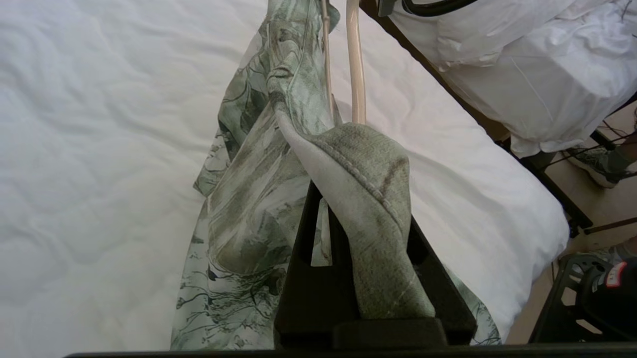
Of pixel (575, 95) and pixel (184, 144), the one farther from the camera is pixel (575, 95).
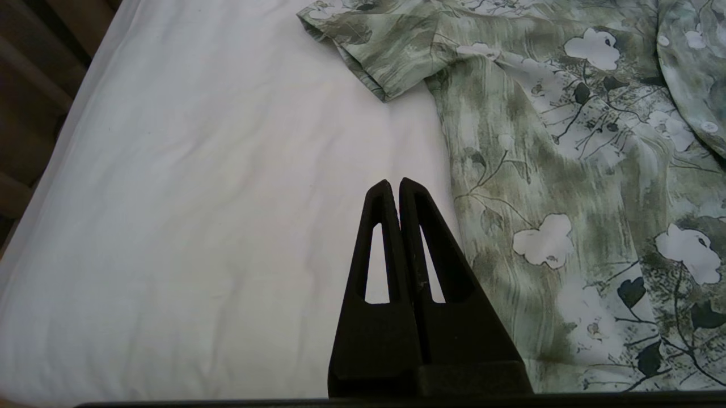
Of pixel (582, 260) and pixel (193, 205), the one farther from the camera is pixel (193, 205).
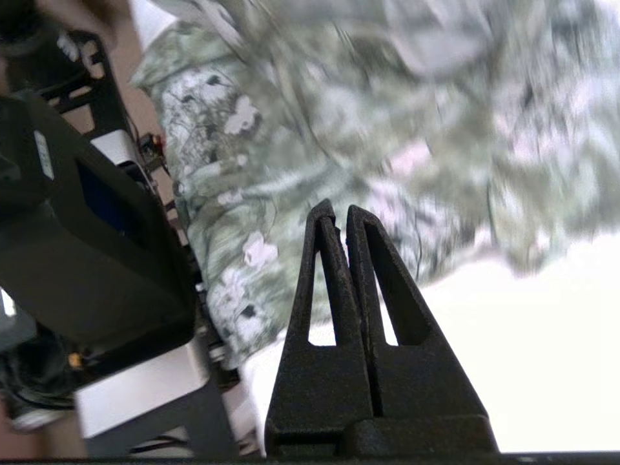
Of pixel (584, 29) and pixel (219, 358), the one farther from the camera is pixel (219, 358).
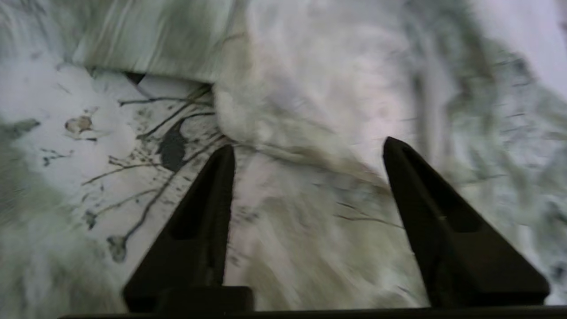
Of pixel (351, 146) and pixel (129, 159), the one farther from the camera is pixel (351, 146).
